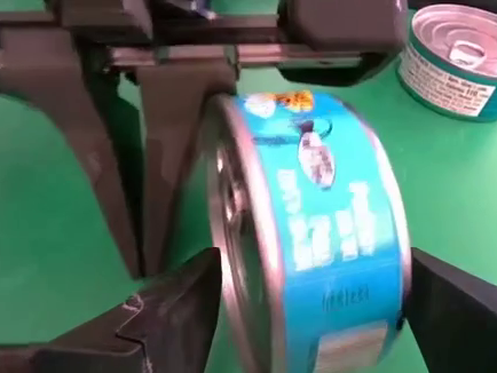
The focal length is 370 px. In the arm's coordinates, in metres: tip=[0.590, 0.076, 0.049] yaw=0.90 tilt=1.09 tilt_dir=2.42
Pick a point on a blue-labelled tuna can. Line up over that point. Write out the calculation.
Blue-labelled tuna can: at (313, 239)
Where the gripper would land: (319, 266)
Offset right in the picture ~ -0.007 m
Offset up in the picture ~ -0.013 m, ignoring height (the point only appears above the landing spot because of the viewpoint)
Picture right, in the arm's axes = (cos(yaw), sin(yaw)) = (cos(0.90), sin(0.90)) = (0.622, 0.783)
Picture up, in the arm's axes = (-sin(yaw), cos(yaw)) = (-0.783, 0.622)
Move = offset right * picture right + offset up * picture up = -0.007 * (0.622, 0.783) + (-0.013) * (-0.783, 0.622) = (0.006, -0.014) m
New position = tip + move = (0.590, 0.076) + (0.006, -0.014) = (0.596, 0.062) m
Length of the move = sqrt(0.006**2 + (-0.014)**2) = 0.015 m
Lined up to begin with (within 0.02 m)? 0.015 < 0.02, so yes
